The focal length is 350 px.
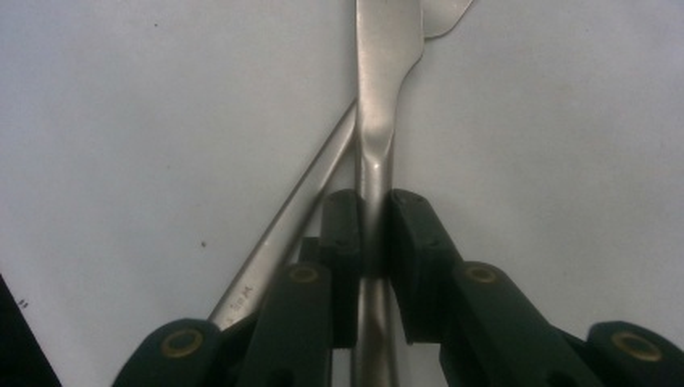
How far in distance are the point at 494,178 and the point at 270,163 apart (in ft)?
0.23

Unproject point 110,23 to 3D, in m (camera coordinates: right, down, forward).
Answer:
(-0.077, -0.057, 0.116)

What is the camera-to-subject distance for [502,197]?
0.365 feet

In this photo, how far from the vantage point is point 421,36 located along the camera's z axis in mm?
91

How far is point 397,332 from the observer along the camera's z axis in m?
0.09

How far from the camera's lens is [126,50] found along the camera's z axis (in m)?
0.12

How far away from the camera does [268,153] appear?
11.3 centimetres

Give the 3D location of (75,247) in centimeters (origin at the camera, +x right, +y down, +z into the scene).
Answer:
(-8.7, 1.8, 11.4)

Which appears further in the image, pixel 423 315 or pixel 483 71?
pixel 483 71

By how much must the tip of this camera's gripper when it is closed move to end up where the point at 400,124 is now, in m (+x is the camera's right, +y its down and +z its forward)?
(0.010, -0.029, 0.000)

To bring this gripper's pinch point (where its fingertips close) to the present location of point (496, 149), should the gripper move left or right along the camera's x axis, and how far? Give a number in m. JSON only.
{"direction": "right", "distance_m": 0.040}

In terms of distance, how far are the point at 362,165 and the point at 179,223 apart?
6.5 cm

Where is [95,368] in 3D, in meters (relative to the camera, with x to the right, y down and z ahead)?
(-0.079, 0.056, 0.112)

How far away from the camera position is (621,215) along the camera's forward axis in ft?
0.36

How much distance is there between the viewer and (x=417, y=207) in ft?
0.28

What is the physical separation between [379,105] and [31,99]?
0.12m

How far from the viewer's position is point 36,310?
11.3 centimetres

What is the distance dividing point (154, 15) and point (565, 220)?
0.15 meters

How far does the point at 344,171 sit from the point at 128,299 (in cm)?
8.2

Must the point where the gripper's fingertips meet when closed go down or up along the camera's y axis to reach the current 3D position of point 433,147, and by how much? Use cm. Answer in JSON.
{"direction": "up", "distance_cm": 2.1}

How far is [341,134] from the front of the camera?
97 mm

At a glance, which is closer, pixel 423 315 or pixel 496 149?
pixel 423 315

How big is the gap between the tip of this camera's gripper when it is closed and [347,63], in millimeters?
49

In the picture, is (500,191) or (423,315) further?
(500,191)
